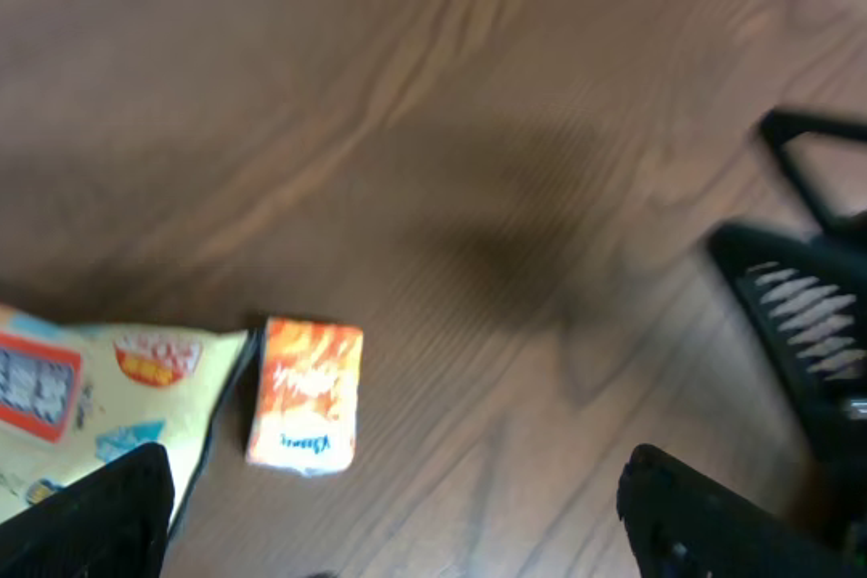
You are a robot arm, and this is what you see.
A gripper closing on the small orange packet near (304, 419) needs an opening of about 1.9 inches.
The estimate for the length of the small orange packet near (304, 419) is 2.9 inches.
